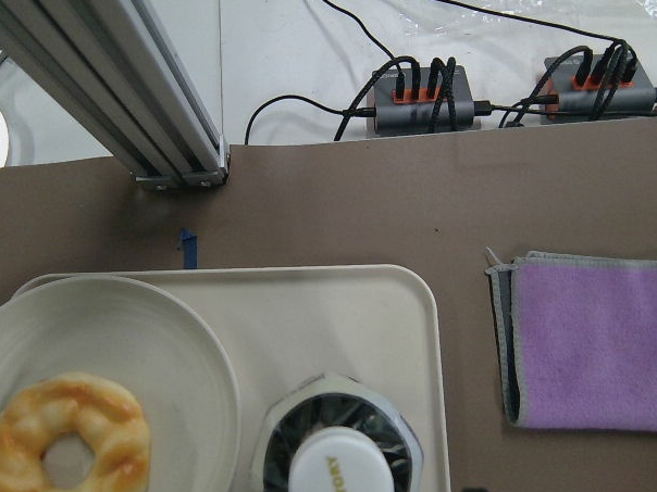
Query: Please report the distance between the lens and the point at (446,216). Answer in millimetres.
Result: Approximately 383 mm
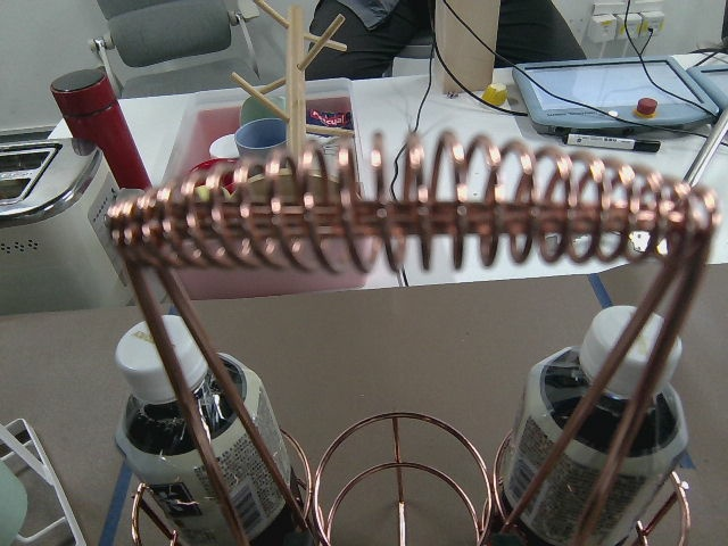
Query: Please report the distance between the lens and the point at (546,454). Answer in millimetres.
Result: Approximately 209 mm
